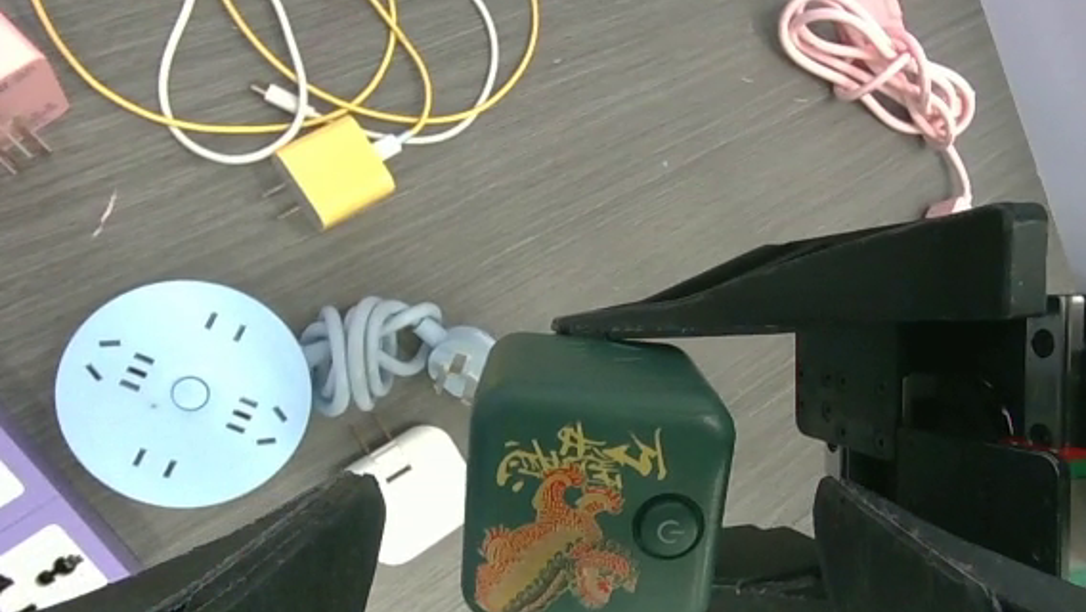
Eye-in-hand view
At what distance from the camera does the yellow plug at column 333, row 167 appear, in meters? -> 0.361 m
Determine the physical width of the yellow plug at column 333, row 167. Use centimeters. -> 5.9 cm
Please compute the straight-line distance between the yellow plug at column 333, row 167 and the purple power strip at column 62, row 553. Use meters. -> 0.204 m
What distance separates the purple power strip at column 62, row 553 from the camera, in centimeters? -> 30.1 cm
